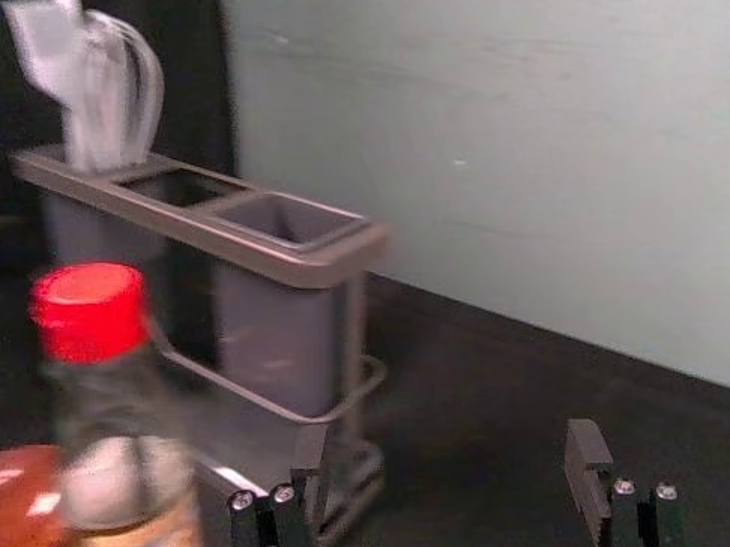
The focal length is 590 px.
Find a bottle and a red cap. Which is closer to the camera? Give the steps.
Bottle: pixel (126, 478), depth ~ 20.4 cm
Red cap: pixel (89, 305), depth ~ 18.3 cm
Compare the depths: 18.3 < 20.4
Closer: red cap
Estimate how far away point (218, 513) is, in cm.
32.1
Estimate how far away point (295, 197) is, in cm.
31.0
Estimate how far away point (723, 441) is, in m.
0.401
